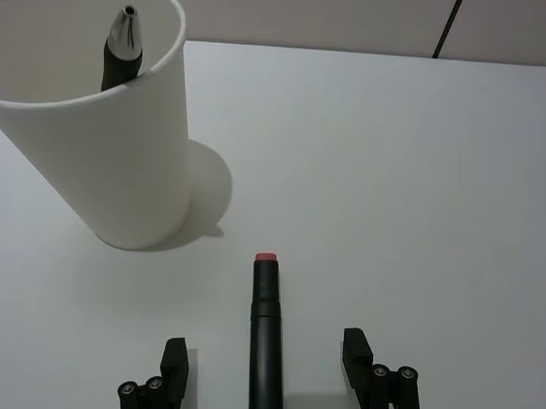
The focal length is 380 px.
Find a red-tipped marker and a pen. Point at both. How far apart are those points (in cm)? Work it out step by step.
Red-tipped marker: pixel (261, 256), depth ~ 21.4 cm
Pen: pixel (123, 44), depth ~ 11.7 cm
Gap across the image ~ 8.3 cm
Depth gap = 21.4 - 11.7 = 9.7 cm
Total distance = sqrt(gap across the image**2 + depth gap**2) = sqrt(8.3**2 + 9.7**2) = 12.8 cm
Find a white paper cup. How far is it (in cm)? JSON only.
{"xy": [26, 57], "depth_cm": 16.8}
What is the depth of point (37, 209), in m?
0.24
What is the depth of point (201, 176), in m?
0.26
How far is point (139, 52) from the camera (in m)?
0.12
